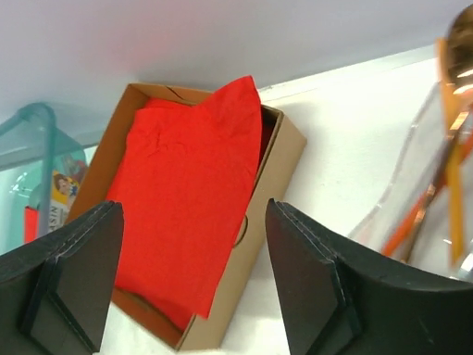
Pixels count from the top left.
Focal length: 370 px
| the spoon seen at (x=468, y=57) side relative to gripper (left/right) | Right. |
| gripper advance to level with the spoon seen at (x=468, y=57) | 96 millimetres. |
